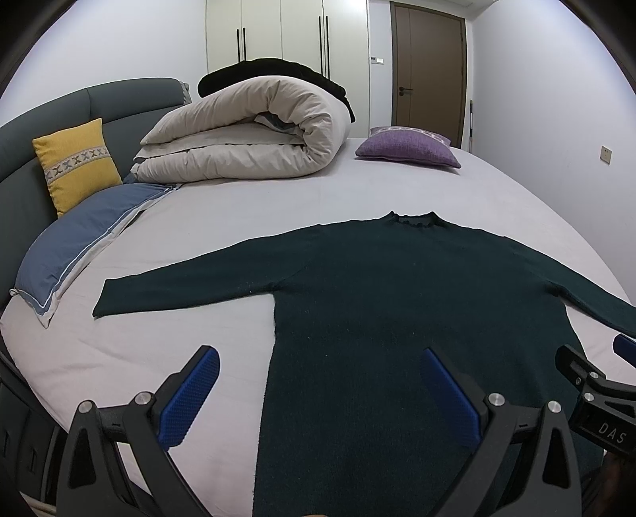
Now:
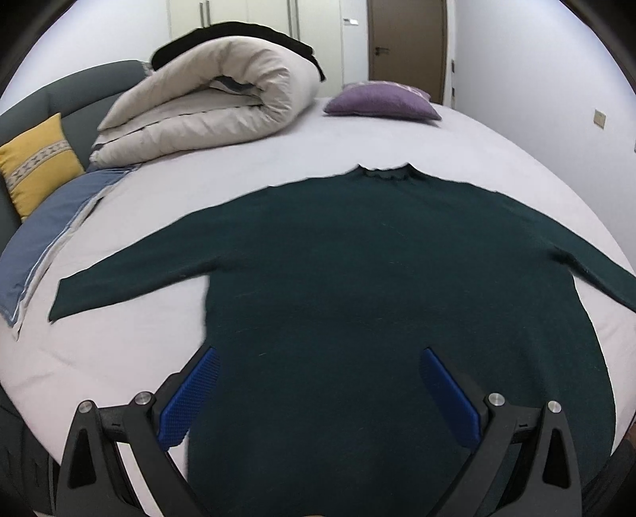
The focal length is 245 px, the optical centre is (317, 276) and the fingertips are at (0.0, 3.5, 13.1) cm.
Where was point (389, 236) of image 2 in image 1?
[419, 273]
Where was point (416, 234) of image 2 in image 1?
[439, 272]
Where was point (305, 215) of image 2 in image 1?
[353, 253]
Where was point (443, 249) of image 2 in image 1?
[459, 284]
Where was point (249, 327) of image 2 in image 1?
[317, 336]
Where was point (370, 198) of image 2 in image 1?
[402, 241]
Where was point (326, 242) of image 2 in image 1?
[372, 275]
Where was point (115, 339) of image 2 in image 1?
[180, 340]
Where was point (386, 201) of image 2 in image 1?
[416, 244]
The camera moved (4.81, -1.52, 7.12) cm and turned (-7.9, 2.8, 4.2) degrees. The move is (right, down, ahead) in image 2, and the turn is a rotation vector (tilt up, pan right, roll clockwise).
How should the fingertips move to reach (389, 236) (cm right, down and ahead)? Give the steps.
Match in image 1: (419, 273)
Lens distortion: too large to triangulate
Depth ≈ 26.0 cm
Right of the camera ≈ 7.9 cm
Down from the camera ≈ -4.4 cm
Offset = (right, down, depth) − fingertips = (7.9, -4.4, 26.0) − (0.0, 3.5, 13.1) = (7.9, -7.9, 12.9) cm
Between the fingers? no
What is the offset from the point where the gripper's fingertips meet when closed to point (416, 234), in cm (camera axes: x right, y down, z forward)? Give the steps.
Match in image 1: (439, 272)
Lens distortion: small
Corrected for the turn = (439, 272) rotated by (7.9, -2.8, -4.2) degrees = (424, 230)
Disparity in x = 424 − 416 = 8 px, too small to triangulate
Depth ≈ 26.0 cm
Right of the camera ≈ 11.3 cm
Down from the camera ≈ -4.8 cm
Offset = (right, down, depth) − fingertips = (11.3, -4.8, 26.0) − (0.0, 3.5, 13.1) = (11.3, -8.3, 12.9) cm
Between the fingers? no
